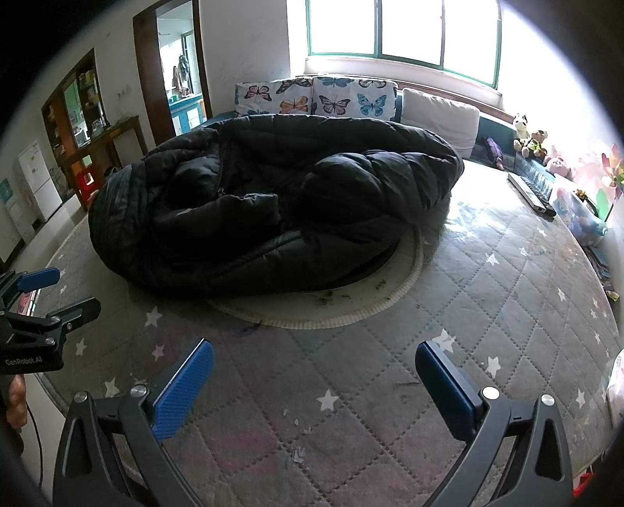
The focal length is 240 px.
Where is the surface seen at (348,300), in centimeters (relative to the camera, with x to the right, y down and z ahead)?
(3.4, 3.0, 22.2)

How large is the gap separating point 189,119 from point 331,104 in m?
2.369

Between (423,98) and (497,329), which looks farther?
(423,98)

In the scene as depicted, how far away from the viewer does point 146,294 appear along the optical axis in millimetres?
230

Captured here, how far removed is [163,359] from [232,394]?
77 millimetres

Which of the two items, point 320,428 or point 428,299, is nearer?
point 320,428

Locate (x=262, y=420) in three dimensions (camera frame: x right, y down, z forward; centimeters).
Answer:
(-3.7, 11.3, 15.1)

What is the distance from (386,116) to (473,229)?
1.454 meters

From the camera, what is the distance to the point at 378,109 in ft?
4.342

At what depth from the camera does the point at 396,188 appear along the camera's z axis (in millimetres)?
194

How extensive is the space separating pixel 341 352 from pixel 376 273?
9.4cm

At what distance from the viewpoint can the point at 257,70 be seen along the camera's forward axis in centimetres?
142.2

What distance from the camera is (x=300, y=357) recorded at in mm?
185

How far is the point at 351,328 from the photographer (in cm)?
20.2

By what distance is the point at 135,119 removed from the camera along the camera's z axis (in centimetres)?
178.5

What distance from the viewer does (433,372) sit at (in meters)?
0.085
